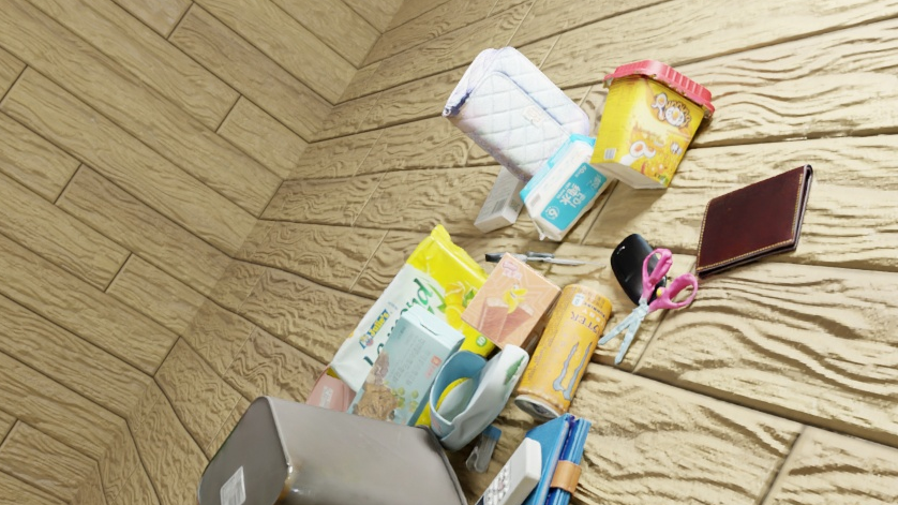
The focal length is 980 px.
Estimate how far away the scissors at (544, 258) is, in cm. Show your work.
Opposite edges: (485, 257), (604, 264)
Physical span across the line of sight ≈ 14.8 cm
Span in the image = sqrt((604 - 485)^2 + (264 - 257)^2) = 119 px
Depth = focal length * physical span / span in the image = 980 * 14.8 / 119 = 121.9 cm
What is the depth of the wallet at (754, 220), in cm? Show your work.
Opposite edges: (696, 272), (812, 168)
Physical span across the line of sight ≈ 15.3 cm
Span in the image = sqrt((812 - 696)^2 + (272 - 168)^2) = 156 px
Depth = focal length * physical span / span in the image = 980 * 15.3 / 156 = 96.1 cm
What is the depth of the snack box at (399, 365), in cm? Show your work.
Opposite edges: (438, 315), (380, 419)
Physical span across the line of sight ≈ 14.5 cm
Span in the image = sqrt((438 - 380)^2 + (419 - 315)^2) = 119 px
Depth = focal length * physical span / span in the image = 980 * 14.5 / 119 = 119.4 cm
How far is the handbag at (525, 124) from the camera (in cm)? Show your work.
Opposite edges: (488, 48), (588, 134)
Physical span across the line of sight ≈ 18.4 cm
Span in the image = sqrt((588 - 488)^2 + (134 - 48)^2) = 132 px
Depth = focal length * physical span / span in the image = 980 * 18.4 / 132 = 136.6 cm
